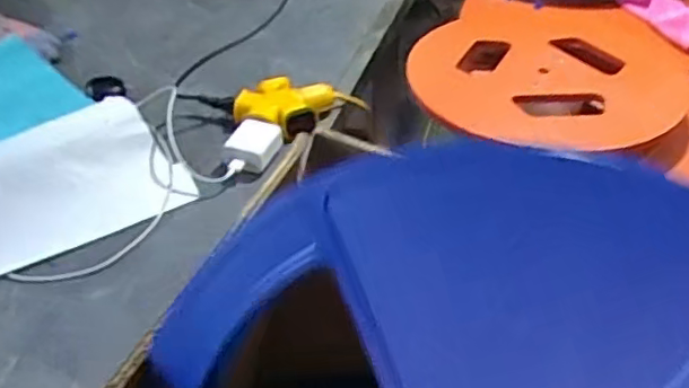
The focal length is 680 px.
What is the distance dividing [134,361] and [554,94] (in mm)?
513

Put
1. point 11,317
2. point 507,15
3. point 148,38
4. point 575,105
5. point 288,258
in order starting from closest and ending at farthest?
point 288,258
point 11,317
point 575,105
point 507,15
point 148,38

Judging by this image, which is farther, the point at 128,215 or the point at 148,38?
the point at 148,38

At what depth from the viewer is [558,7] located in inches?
34.71

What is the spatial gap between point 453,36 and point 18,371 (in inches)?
22.42

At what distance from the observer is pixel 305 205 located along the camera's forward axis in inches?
10.29

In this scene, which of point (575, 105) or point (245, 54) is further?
point (245, 54)

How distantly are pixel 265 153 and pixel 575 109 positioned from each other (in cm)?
31.7

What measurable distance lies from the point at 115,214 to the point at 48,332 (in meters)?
0.17

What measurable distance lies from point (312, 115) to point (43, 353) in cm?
37.9

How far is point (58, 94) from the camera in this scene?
84.9cm

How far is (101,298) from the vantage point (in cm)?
58.2

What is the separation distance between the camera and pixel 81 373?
531 millimetres

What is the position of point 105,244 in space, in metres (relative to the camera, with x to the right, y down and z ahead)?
(-0.223, 0.047, 0.631)

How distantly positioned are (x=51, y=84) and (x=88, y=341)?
1.432 feet

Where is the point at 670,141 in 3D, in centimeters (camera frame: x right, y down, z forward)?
(29.7, -4.8, 61.6)

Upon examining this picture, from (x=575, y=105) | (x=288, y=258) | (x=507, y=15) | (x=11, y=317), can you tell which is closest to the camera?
(x=288, y=258)

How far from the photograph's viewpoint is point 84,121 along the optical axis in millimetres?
667

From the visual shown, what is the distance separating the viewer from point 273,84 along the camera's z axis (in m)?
0.79

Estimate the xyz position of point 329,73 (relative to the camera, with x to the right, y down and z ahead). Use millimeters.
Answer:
(-23, -179, 1003)

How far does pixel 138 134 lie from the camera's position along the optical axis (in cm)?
69.9

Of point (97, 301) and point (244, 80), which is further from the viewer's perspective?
point (244, 80)

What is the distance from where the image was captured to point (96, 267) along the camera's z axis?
0.61 m
